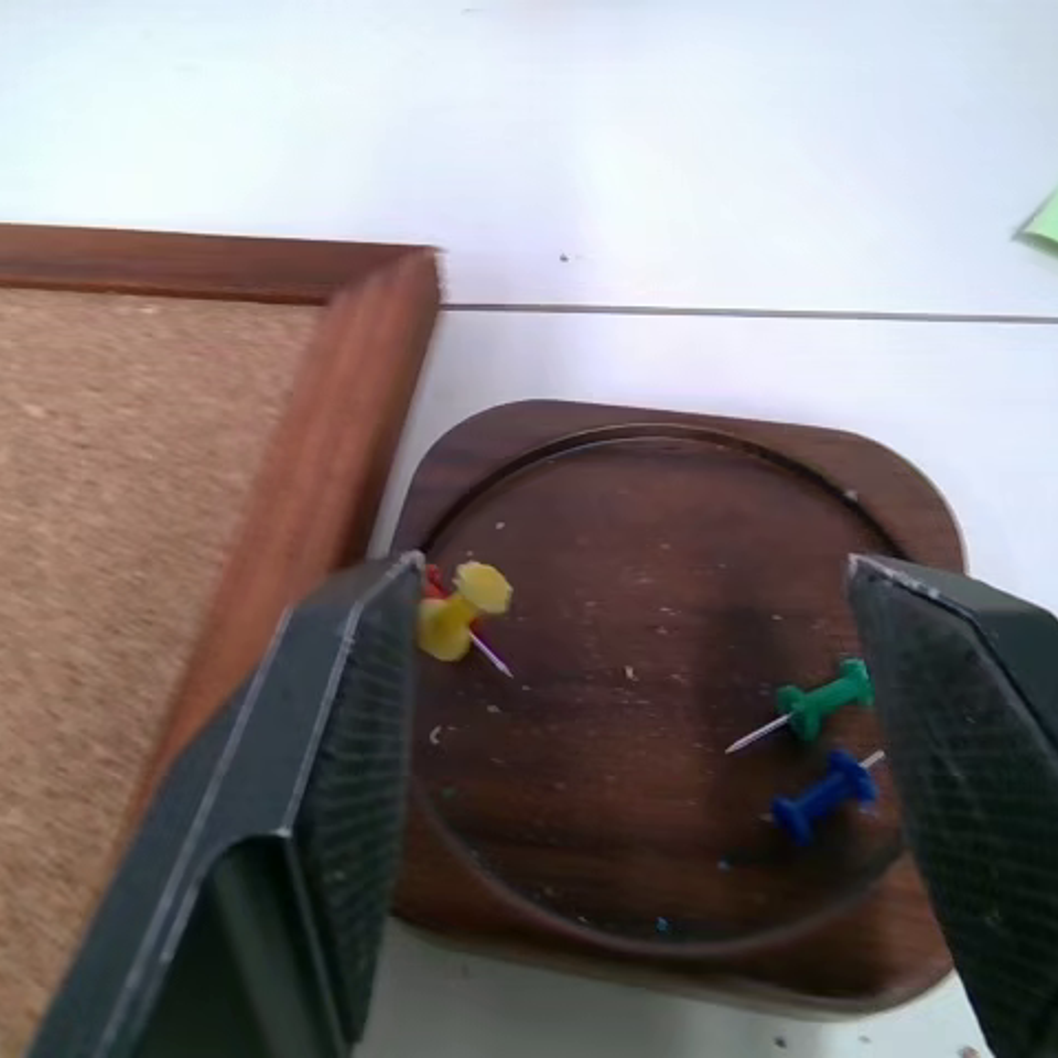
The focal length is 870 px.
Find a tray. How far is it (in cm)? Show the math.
Pixel: (682, 477)
Endpoints: (666, 986), (682, 415)
Size in the image = sqrt((682 - 666)^2 + (986 - 415)^2) = 571 px
Actual size ≈ 9.0 cm
Distance from the camera = focal length * actual size / size in the image = 870 * 9.0 / 571 = 13.7 cm
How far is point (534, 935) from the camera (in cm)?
11.0
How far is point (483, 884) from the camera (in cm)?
11.3
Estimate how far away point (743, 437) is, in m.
0.152
